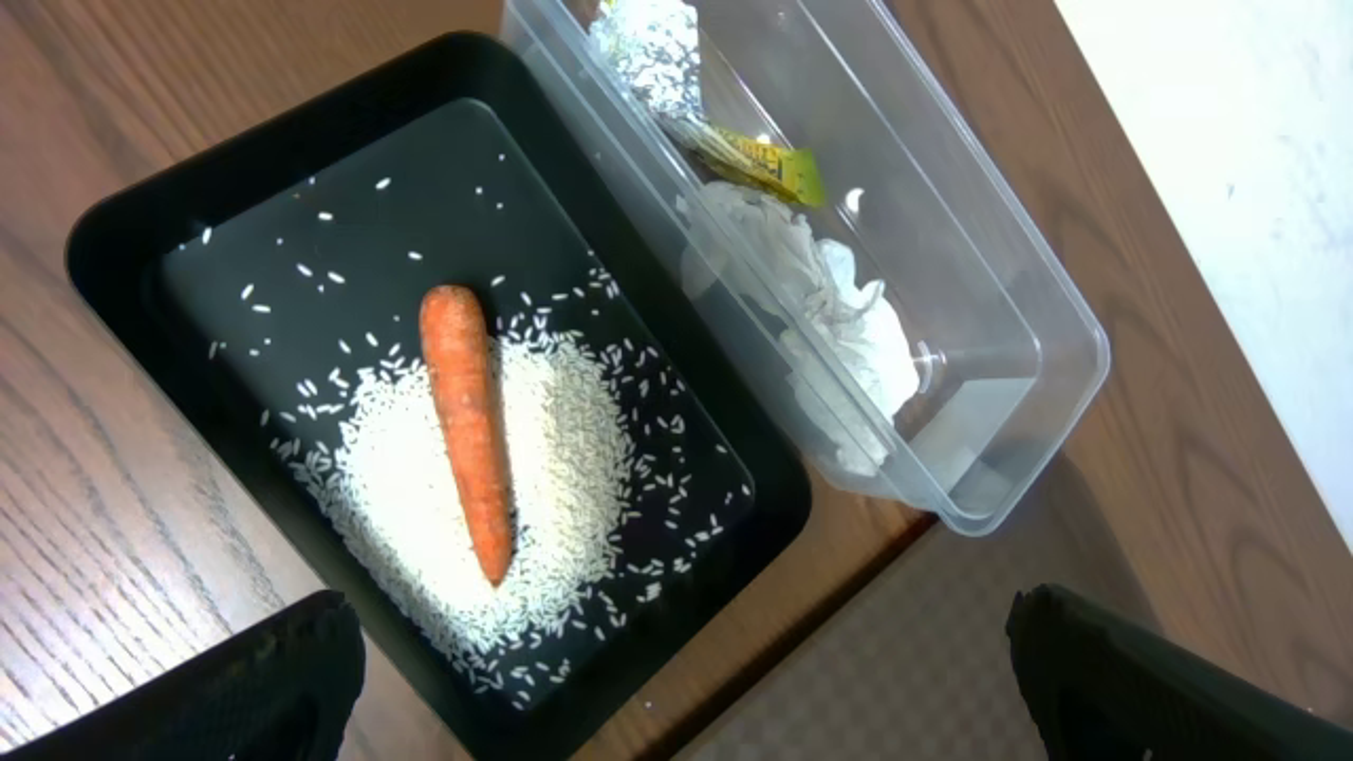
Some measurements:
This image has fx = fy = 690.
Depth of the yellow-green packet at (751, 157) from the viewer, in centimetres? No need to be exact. 34 centimetres
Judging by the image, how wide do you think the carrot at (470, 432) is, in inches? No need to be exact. 1 inch
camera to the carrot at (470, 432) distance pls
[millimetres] 291 millimetres
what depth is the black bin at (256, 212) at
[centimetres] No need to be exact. 29 centimetres
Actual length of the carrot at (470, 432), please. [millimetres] 127 millimetres
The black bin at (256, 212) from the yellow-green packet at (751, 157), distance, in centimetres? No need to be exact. 22 centimetres
